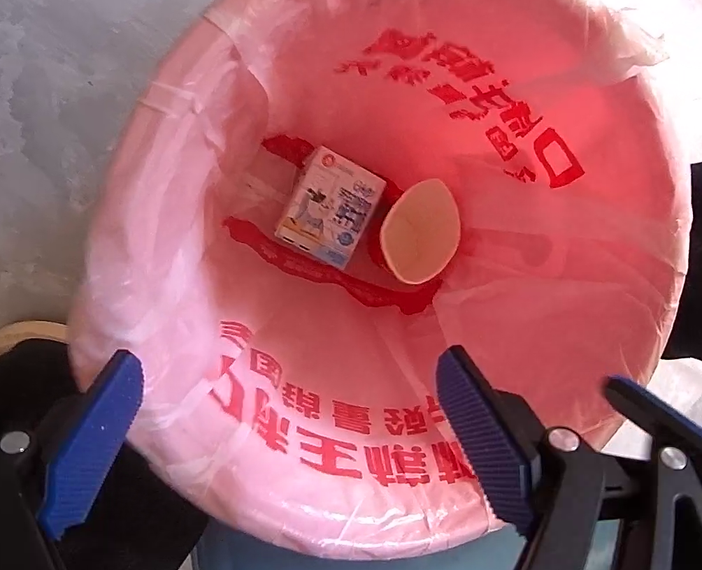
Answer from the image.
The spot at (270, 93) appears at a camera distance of 17cm.
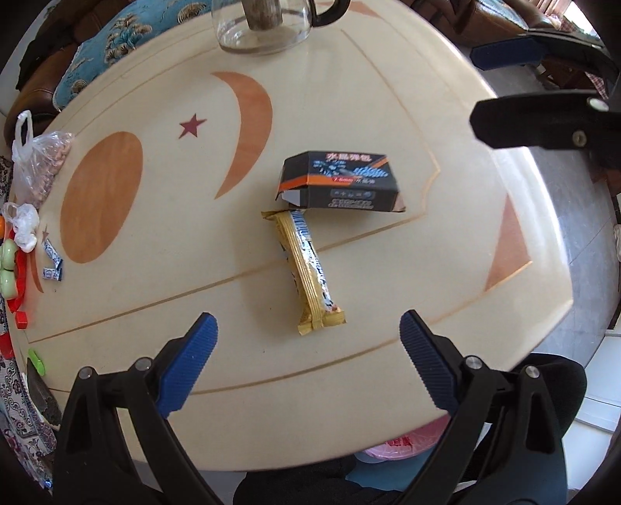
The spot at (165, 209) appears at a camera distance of 22cm.
